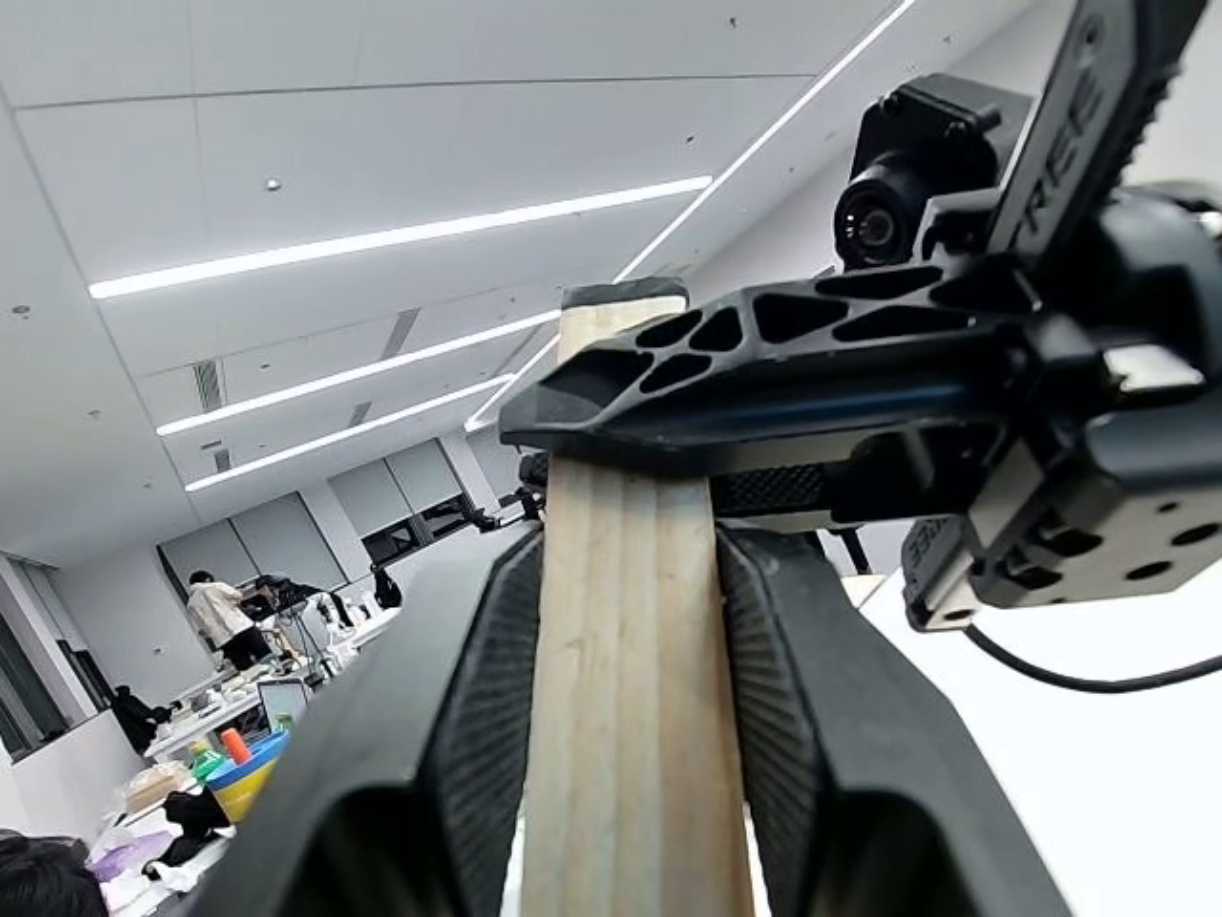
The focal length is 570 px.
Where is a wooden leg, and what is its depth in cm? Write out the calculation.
Position in the image: (621, 726)
Opposite edges: (535, 687), (728, 687)
Size in pixels = 728 - 535 = 193 px
True size ~ 2.8 cm
Depth = focal length * true size / size in pixels = 570 * 2.8 / 193 = 8.3 cm
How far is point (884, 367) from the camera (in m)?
0.100
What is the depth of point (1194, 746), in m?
0.348
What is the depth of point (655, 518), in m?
0.093
